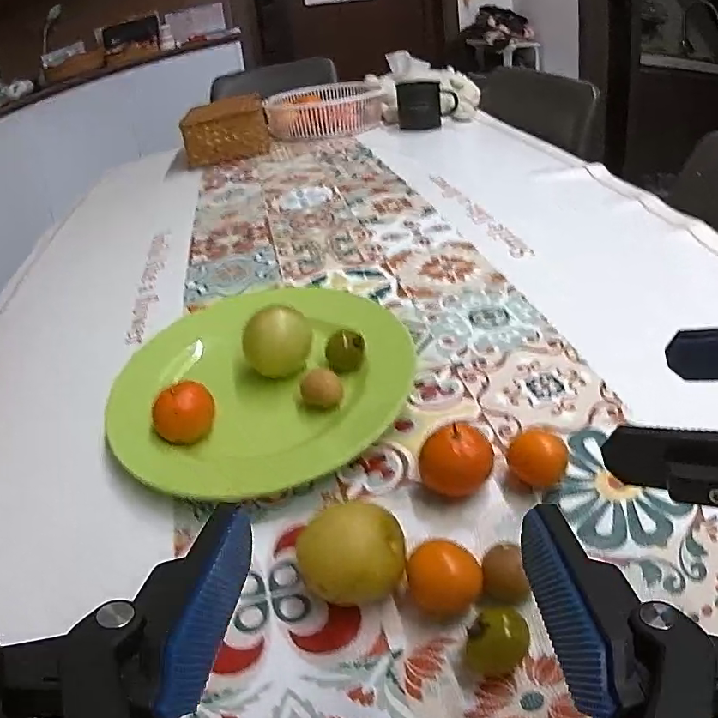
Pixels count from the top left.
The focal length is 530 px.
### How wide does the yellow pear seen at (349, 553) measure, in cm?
4.9 centimeters

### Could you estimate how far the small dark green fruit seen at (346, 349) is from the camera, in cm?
35.4 centimeters

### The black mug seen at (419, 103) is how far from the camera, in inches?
35.4 inches

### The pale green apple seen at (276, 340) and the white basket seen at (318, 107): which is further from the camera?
The white basket

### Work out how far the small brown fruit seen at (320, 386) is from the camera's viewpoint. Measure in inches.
12.9 inches

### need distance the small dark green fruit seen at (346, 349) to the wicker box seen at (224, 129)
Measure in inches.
28.2 inches

